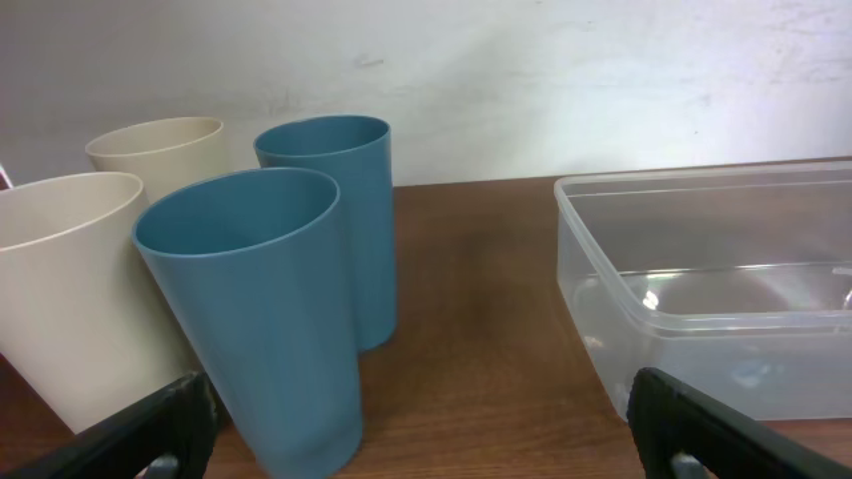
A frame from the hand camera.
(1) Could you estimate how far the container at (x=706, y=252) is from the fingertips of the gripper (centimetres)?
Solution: 39.6 centimetres
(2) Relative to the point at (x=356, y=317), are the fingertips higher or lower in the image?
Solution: lower
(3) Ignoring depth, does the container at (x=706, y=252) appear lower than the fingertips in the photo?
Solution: no
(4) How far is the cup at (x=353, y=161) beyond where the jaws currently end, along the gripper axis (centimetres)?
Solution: 19.4 centimetres
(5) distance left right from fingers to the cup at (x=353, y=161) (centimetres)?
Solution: 4.6 centimetres left
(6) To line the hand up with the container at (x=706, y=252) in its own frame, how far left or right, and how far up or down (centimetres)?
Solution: 25.7 centimetres right and 11.2 centimetres down
